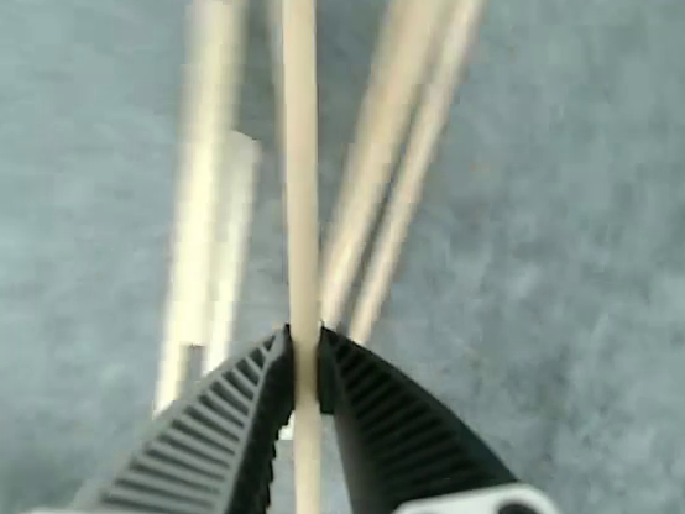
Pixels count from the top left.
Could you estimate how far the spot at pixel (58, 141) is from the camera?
220 mm.
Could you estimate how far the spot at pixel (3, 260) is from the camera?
231 mm.
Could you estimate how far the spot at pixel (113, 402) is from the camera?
228 mm.
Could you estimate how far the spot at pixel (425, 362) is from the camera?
204 mm.
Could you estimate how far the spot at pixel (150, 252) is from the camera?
218 mm.
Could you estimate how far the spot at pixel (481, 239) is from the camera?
196 mm.
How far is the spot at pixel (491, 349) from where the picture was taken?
199 mm.
